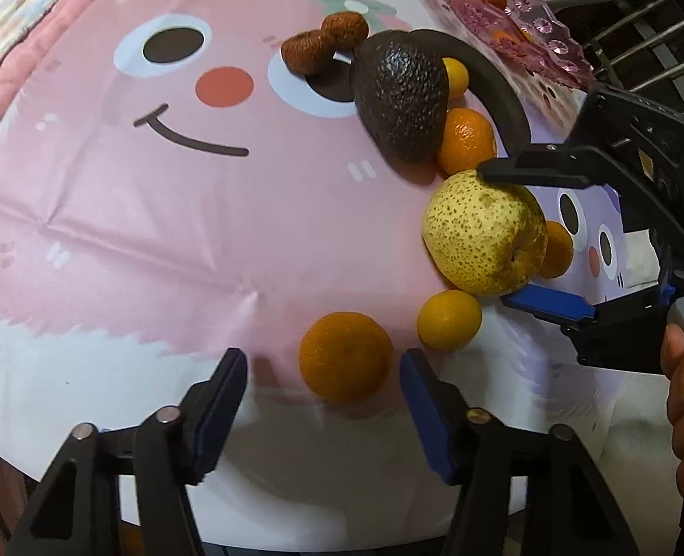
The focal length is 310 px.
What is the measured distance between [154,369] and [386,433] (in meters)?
0.125

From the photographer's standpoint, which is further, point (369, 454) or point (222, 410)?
point (369, 454)

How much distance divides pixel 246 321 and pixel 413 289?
0.091m

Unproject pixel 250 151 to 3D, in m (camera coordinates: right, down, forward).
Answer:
(-0.047, -0.066, 0.147)

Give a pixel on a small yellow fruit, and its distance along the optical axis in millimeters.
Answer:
[449, 319], 145 millimeters

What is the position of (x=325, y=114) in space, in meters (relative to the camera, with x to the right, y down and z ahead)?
(-0.008, -0.096, 0.164)

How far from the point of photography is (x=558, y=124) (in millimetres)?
268

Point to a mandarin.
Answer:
[346, 356]

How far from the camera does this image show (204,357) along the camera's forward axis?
130 mm

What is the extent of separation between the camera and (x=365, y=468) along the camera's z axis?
0.149m

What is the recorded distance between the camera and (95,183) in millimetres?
117

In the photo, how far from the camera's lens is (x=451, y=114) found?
15.6cm

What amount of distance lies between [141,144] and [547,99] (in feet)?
1.358

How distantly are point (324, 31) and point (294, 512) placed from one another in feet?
0.906

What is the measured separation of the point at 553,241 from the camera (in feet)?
0.568

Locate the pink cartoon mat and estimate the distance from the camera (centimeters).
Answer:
(122, 217), 12.2 centimeters

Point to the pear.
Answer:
[484, 233]

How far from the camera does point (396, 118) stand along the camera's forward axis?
13.8cm

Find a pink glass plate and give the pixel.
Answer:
(539, 31)

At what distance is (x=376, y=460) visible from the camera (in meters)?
0.151

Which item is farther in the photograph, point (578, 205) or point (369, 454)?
point (578, 205)

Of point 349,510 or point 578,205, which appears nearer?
point 349,510

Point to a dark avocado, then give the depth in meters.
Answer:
(401, 97), 0.132 meters
